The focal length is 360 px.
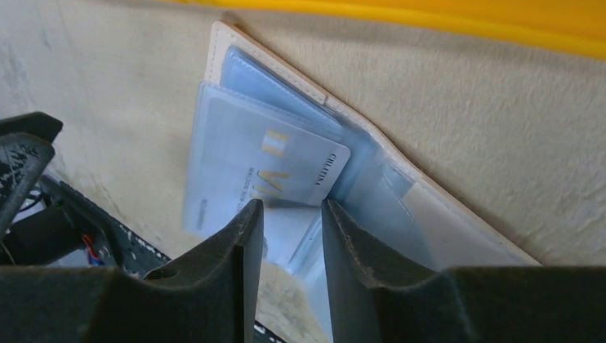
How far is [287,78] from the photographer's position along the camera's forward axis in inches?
5.30

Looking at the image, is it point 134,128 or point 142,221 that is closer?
point 134,128

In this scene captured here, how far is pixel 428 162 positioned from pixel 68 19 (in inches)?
10.11

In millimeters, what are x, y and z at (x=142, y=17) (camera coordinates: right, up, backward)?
(-84, 81, -183)

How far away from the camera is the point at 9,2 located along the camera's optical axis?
0.960ft

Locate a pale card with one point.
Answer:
(270,158)

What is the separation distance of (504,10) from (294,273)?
153 millimetres

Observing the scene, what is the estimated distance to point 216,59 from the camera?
15.3 cm

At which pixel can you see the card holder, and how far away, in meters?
(291, 101), 0.133 meters

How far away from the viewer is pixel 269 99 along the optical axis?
13.9cm

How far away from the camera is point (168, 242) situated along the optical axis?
29.5cm

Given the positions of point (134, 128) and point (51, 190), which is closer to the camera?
point (134, 128)

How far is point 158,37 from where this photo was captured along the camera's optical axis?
7.11 inches

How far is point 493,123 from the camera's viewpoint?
100 millimetres

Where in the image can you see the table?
(515,122)

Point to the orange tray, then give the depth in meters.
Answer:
(434, 3), 0.064 meters

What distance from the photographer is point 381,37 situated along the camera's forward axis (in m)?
0.109

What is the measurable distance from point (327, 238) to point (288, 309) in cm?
11.2

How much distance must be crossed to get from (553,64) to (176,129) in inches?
7.23

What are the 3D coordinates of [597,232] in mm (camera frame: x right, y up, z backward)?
(79, -16, -95)

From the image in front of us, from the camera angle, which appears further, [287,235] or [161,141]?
[161,141]
